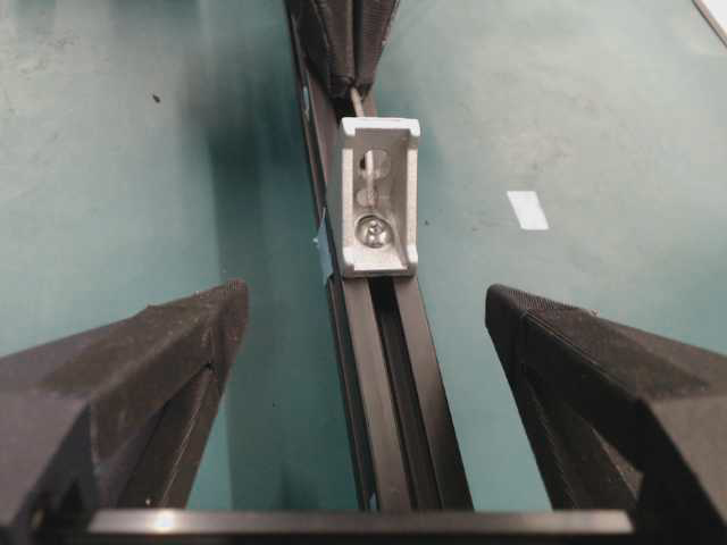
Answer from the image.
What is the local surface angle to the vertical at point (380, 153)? Roughly 3 degrees
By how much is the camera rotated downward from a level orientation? Roughly 52 degrees
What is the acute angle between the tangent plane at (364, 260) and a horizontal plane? Roughly 1 degree
